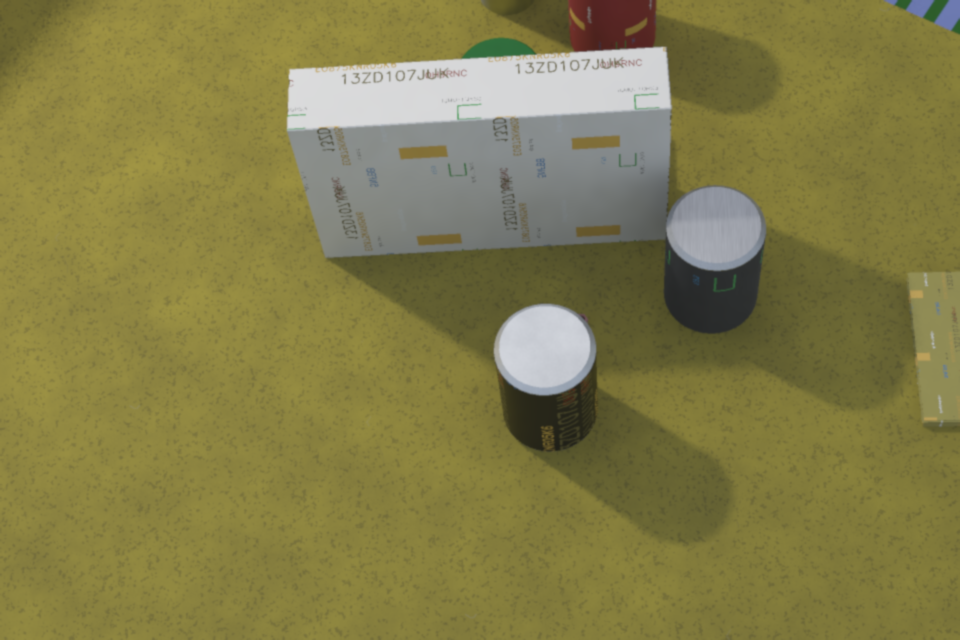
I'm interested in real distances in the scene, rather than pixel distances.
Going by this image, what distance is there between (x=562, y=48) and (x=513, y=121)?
0.271 metres

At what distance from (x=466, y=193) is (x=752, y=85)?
29.4cm

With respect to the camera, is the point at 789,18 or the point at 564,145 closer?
the point at 564,145

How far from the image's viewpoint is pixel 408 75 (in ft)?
4.282

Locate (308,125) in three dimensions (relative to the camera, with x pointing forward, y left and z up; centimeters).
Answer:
(129.1, 12.5, 14.2)

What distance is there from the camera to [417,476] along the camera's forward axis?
1359mm

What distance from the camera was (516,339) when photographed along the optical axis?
128.4 cm

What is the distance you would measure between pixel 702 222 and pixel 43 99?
0.609m

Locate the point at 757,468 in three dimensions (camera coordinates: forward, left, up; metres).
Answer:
(1.341, -0.210, -0.113)

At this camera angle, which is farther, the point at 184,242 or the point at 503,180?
the point at 184,242

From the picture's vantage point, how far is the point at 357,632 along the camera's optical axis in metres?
1.304

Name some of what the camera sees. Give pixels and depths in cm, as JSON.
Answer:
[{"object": "can", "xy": [713, 258], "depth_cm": 130.3}]

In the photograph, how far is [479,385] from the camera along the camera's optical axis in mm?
1391

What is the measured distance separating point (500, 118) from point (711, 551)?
356 millimetres

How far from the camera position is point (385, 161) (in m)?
1.329

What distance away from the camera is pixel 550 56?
4.277 ft

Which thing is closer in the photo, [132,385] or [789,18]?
[132,385]

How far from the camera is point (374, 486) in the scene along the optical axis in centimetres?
135.7
